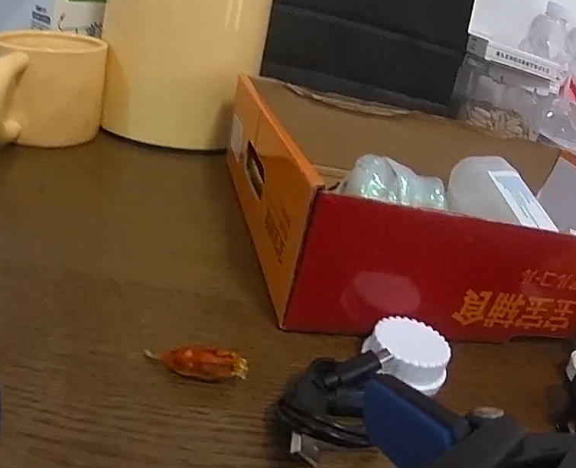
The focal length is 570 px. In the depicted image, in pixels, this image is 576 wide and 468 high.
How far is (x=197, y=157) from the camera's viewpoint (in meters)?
0.45

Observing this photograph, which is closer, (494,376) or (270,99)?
(494,376)

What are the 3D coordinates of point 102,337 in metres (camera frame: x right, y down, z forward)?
(-0.077, 0.044, 0.227)

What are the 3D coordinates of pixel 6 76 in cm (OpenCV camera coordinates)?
(-18.5, -10.8, 33.9)

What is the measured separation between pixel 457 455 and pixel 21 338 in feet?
0.61

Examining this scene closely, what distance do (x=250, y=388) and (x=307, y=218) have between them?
0.07 metres

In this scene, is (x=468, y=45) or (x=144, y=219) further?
(x=468, y=45)

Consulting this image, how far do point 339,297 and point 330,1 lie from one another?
1.334ft

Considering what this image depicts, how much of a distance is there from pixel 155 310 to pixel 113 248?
0.189 feet

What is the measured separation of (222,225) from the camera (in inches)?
13.79

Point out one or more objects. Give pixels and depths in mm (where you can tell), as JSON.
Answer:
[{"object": "white cap", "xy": [409, 352], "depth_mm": 242}, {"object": "black cable", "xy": [322, 405]}, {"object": "orange candy", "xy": [201, 361], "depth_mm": 213}]

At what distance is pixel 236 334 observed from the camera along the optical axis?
0.25m

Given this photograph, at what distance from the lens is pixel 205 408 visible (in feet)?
0.68

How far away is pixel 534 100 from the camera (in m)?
0.60

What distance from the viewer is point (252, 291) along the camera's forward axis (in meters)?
0.29

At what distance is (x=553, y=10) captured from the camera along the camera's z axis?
2.168ft

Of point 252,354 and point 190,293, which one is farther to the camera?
point 190,293

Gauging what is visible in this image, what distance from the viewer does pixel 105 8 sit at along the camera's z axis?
1.433 ft
